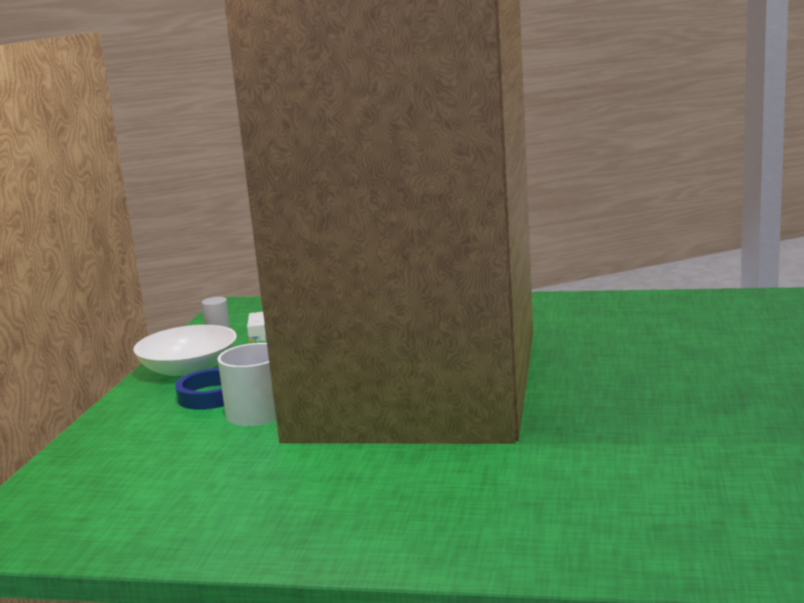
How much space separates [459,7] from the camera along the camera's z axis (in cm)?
109.9

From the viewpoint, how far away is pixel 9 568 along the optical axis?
106.3cm

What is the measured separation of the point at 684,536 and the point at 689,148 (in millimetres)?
4090

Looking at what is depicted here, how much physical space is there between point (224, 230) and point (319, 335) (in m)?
2.99

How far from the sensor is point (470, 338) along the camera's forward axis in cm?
121.4

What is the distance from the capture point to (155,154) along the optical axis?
13.045ft

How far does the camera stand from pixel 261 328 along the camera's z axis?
5.484 ft

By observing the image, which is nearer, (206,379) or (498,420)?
(498,420)

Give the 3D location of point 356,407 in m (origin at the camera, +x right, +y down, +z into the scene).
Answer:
(-0.055, 0.130, 1.267)

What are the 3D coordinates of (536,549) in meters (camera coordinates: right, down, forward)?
(0.133, 0.245, 1.020)

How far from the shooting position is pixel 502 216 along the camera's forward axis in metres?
1.16

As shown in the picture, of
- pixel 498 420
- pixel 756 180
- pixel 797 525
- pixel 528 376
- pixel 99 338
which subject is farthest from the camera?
pixel 756 180

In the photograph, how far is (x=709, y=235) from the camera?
197.76 inches

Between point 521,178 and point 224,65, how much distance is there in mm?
2804

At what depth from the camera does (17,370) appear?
1.57 m

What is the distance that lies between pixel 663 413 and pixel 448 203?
0.40 m

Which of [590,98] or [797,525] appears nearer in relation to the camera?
[797,525]
